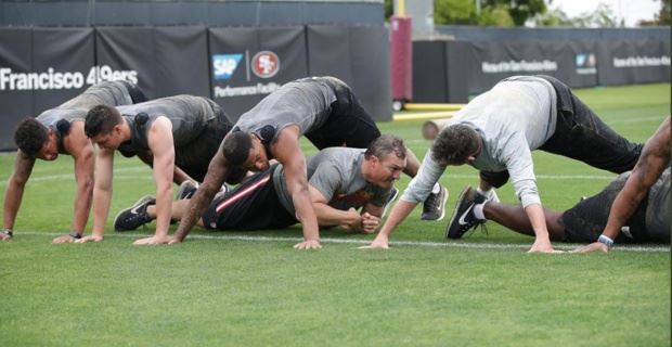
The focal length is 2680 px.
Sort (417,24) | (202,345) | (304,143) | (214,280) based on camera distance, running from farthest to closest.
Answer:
1. (417,24)
2. (304,143)
3. (214,280)
4. (202,345)

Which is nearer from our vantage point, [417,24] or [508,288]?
[508,288]

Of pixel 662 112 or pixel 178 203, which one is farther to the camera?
pixel 662 112

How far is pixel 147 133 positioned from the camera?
1994 centimetres

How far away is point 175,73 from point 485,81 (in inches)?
1161

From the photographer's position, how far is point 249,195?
21.3 m

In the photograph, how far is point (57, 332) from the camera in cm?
1364

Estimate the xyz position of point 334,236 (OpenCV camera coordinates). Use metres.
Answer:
(-0.01, 0.49, 20.70)

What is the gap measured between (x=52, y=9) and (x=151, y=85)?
232 centimetres

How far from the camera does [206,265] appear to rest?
58.3ft

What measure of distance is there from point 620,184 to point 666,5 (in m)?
5.81

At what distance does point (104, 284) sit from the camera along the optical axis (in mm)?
16437

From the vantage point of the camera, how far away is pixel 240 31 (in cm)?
4731

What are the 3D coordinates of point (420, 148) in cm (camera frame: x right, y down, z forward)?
(122, -37, 3891)

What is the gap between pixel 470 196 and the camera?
2003 cm

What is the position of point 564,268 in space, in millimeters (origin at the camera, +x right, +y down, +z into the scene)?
(1355, 563, 15922)

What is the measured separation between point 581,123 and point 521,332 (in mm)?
7325

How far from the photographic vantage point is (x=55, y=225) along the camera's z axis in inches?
927

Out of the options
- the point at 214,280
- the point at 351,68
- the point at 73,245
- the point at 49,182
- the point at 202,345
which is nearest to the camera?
the point at 202,345

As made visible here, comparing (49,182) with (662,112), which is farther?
(662,112)

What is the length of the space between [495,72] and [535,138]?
56002mm

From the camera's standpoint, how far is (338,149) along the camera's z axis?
68.3ft

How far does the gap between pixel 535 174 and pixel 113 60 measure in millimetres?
13923
